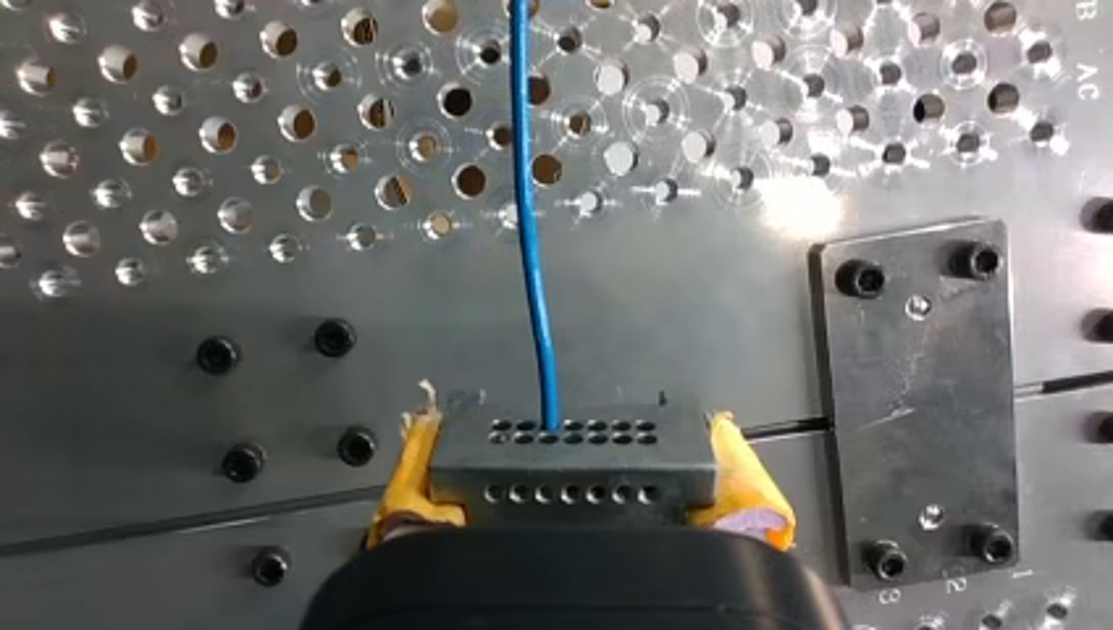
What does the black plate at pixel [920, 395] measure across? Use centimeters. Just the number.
5.2
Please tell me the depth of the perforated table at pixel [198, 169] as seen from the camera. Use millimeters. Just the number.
201
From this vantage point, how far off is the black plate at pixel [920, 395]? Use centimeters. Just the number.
21.7
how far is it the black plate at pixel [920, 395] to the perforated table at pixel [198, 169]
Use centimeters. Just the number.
19.9
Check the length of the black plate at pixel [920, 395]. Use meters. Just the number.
0.101
